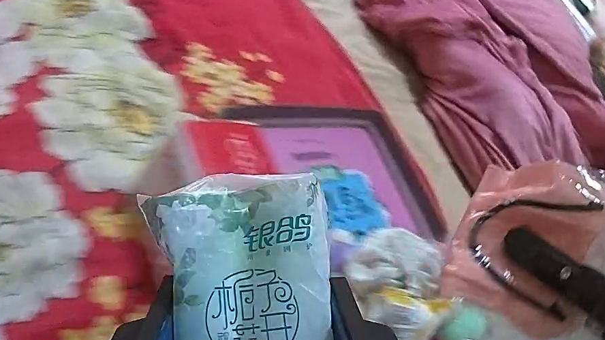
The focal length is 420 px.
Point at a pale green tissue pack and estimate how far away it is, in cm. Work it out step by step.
Location: (250, 312)
Opposite edges: (173, 318), (330, 305)
Size in pixels = √((330 - 173)² + (318 - 305)²) = 158 px
Physical size ≈ 3.9 cm
Distance = focal length · physical size / size in pixels = 420 · 3.9 / 158 = 10.4 cm
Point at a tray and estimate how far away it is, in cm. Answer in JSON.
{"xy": [335, 148], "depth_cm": 45.1}
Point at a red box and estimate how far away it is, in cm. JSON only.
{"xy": [226, 148], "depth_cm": 26.5}
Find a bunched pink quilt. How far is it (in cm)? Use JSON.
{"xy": [471, 19], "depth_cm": 58.5}
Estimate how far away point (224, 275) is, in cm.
9.9
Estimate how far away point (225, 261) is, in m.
0.100
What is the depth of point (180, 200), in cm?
10.5
